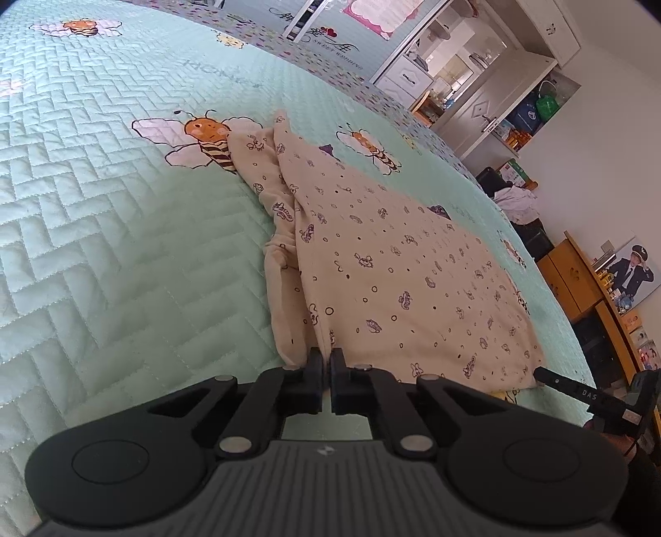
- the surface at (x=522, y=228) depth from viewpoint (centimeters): 166.1
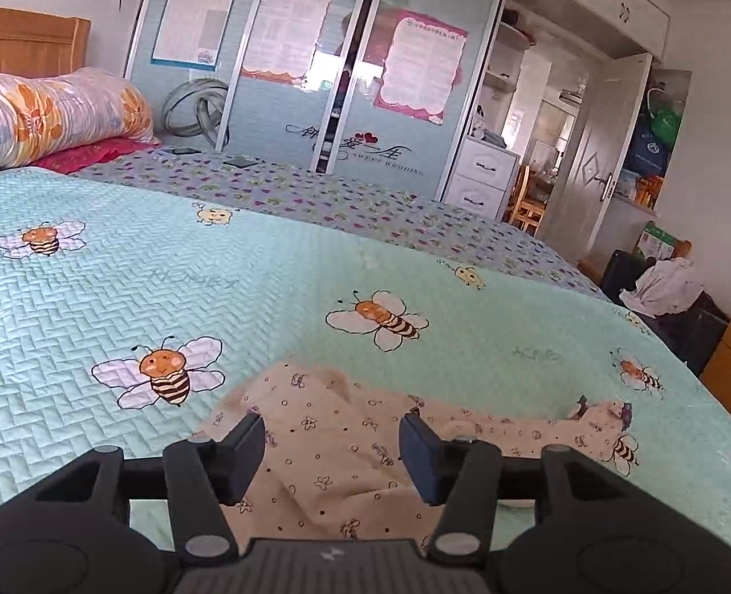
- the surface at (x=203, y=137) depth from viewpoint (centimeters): 229.9
